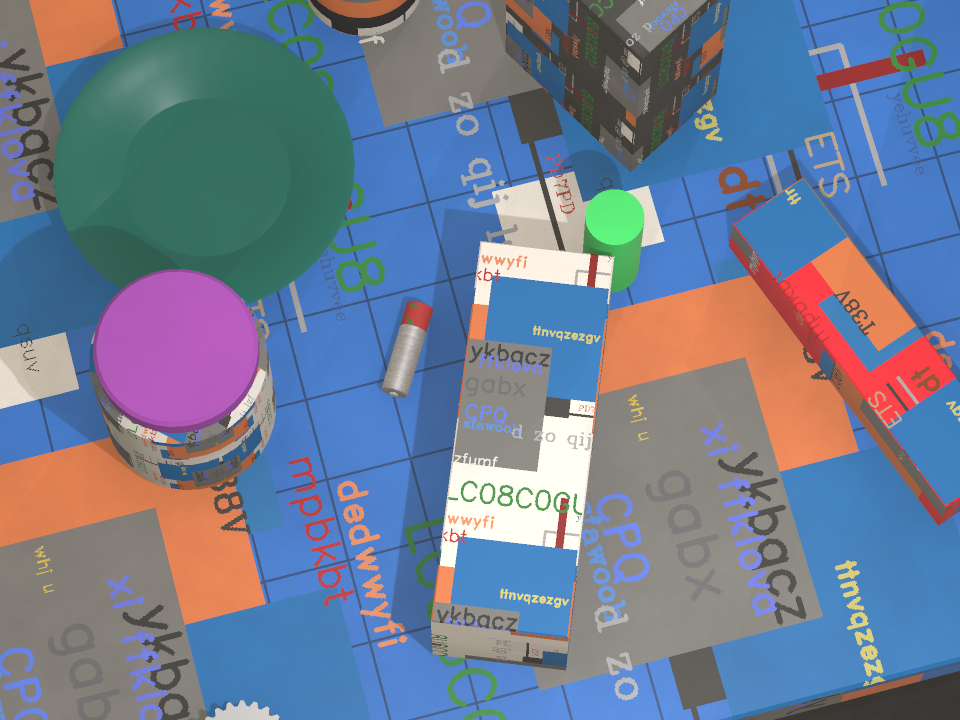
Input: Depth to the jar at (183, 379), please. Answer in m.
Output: 1.94 metres.
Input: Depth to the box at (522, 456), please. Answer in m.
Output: 1.97 metres.
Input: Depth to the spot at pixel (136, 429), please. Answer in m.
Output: 1.95 metres.
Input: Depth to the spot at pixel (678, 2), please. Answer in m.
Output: 1.94 metres.
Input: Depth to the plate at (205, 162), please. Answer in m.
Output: 2.09 metres.
